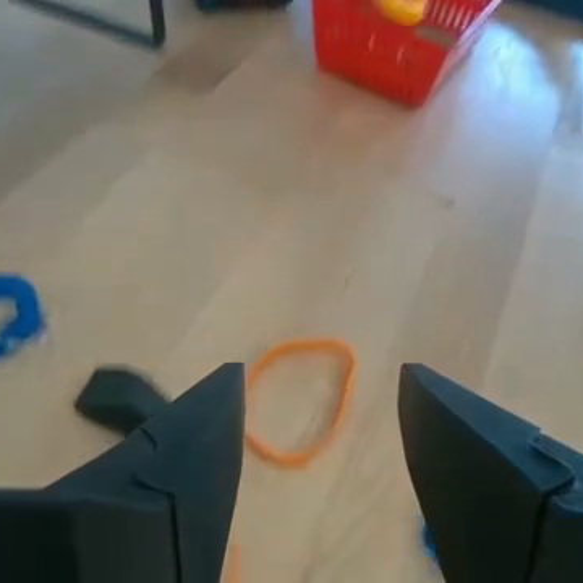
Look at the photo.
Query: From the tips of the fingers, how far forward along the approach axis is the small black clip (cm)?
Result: 9.8 centimeters
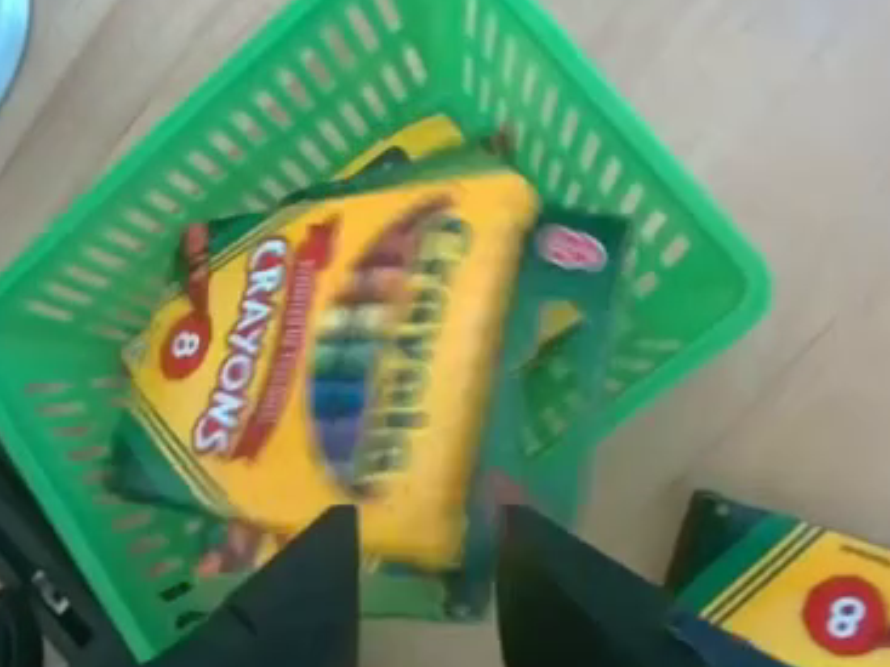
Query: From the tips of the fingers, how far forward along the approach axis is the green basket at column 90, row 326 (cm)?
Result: 11.8 centimeters
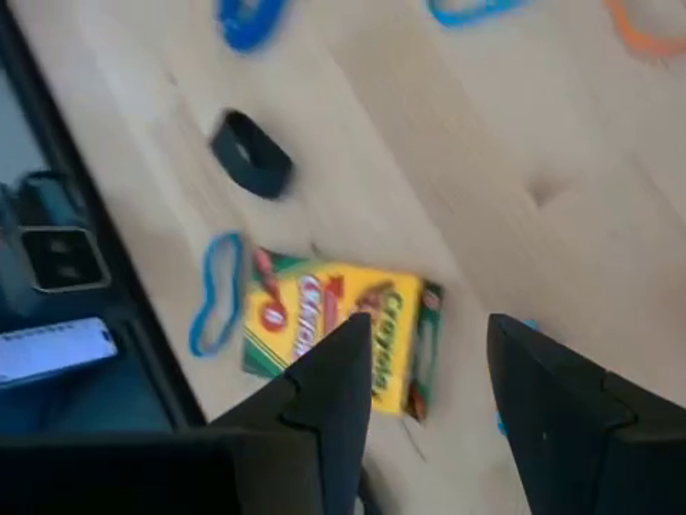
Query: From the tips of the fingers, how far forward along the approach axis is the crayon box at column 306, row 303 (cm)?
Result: 13.4 centimeters
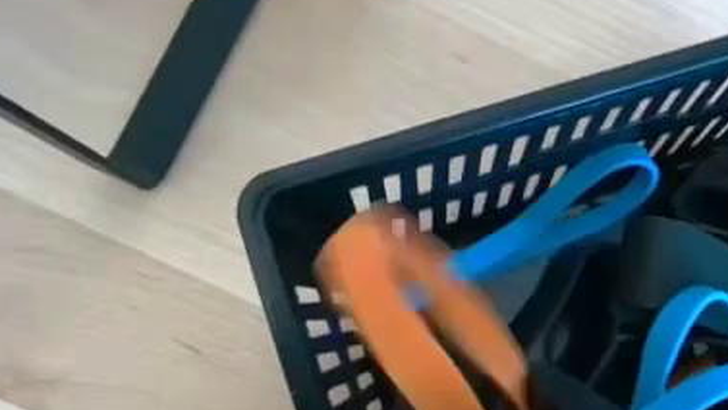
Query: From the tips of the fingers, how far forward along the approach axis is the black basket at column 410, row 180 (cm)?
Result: 3.1 centimeters
